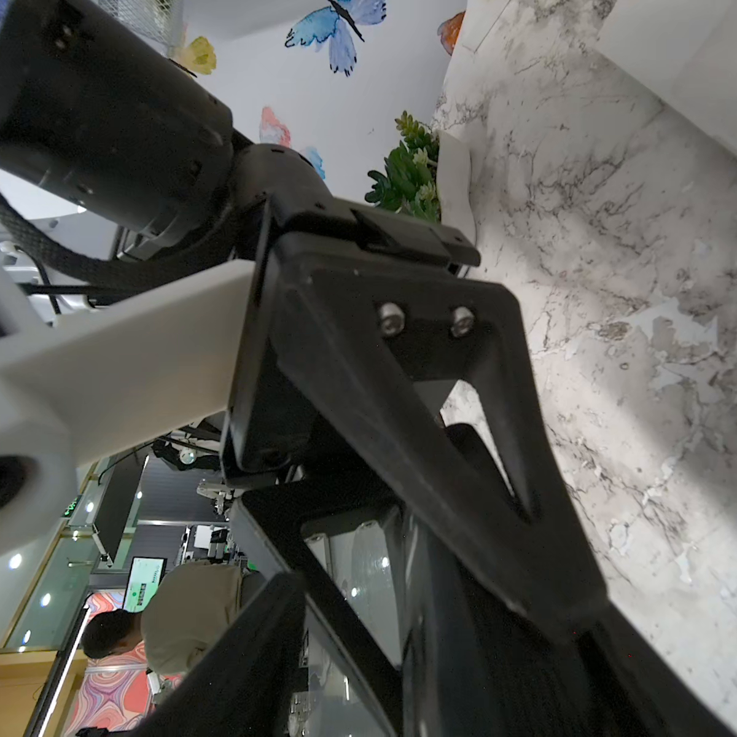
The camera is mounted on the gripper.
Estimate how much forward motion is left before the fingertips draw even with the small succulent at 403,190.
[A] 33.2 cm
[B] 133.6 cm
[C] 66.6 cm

A

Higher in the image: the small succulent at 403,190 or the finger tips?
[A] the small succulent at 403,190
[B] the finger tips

A

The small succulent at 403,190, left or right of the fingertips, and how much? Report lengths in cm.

left by 1.5 cm

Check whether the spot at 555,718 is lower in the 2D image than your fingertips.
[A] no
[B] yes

B

